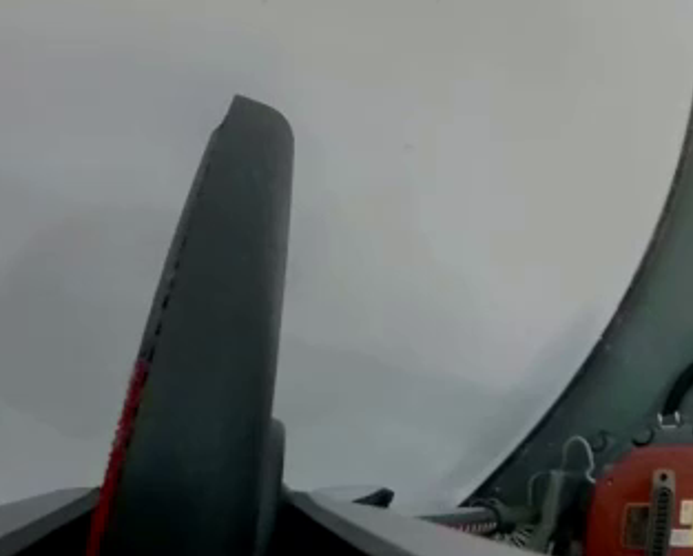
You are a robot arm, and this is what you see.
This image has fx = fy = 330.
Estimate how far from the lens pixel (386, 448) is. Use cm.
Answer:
~54cm.
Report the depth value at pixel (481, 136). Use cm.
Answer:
~40cm.
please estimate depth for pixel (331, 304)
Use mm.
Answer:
~372mm.
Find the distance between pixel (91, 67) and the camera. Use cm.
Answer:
~19cm.
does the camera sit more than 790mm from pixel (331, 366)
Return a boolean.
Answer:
False
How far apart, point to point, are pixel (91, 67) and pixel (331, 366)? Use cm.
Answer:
~39cm.
